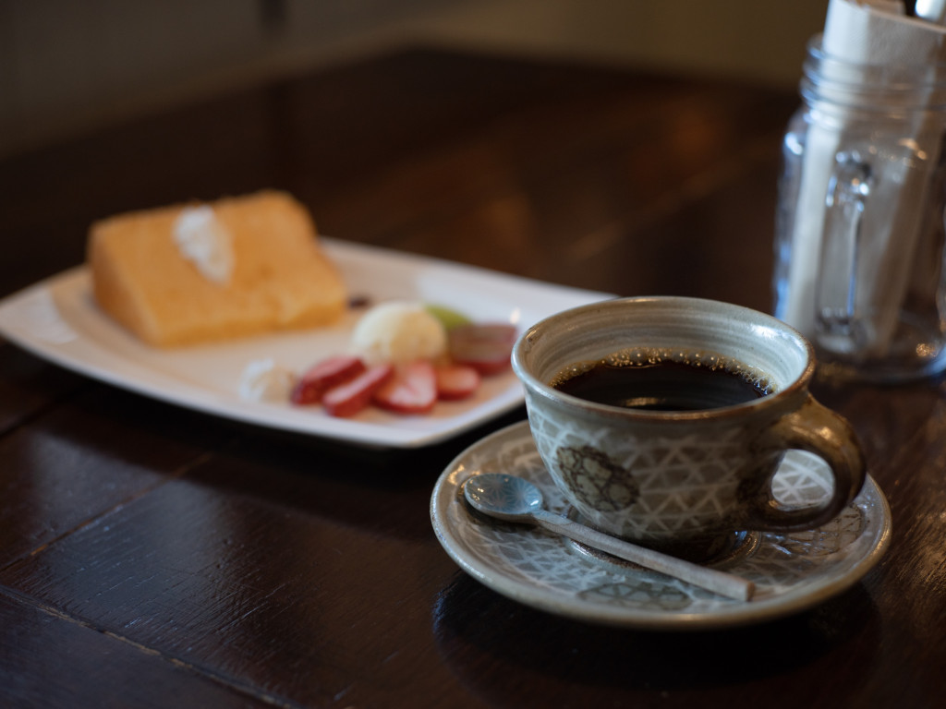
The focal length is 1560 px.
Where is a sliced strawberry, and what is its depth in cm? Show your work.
Position in the image: (325, 378)
Opposite edges: (289, 398), (358, 358)
Size in pixels = √((358 - 289)² + (398 - 358)²) = 80 px
True size ≈ 3.2 cm
Distance = focal length · true size / size in pixels = 1560 · 3.2 / 80 = 62.4 cm
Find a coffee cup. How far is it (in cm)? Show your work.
Position in the image: (679, 419)
Opposite edges: (515, 367), (864, 478)
Size in pixels = √((864 - 515)² + (478 - 367)²) = 366 px
True size ≈ 11.1 cm
Distance = focal length · true size / size in pixels = 1560 · 11.1 / 366 = 47.3 cm
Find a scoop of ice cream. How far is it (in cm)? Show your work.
Position in the image: (398, 333)
Opposite edges: (352, 335), (445, 332)
Size in pixels = √((445 - 352)² + (335 - 332)²) = 93 px
True size ≈ 4.0 cm
Distance = focal length · true size / size in pixels = 1560 · 4.0 / 93 = 67.1 cm
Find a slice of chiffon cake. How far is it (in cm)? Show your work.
Position in the image: (214, 270)
Opposite edges: (91, 270), (338, 272)
Size in pixels = √((338 - 91)² + (272 - 270)²) = 247 px
True size ≈ 11.8 cm
Distance = focal length · true size / size in pixels = 1560 · 11.8 / 247 = 74.5 cm
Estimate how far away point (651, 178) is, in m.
0.911
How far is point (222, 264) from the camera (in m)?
0.758
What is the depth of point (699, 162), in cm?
94.4
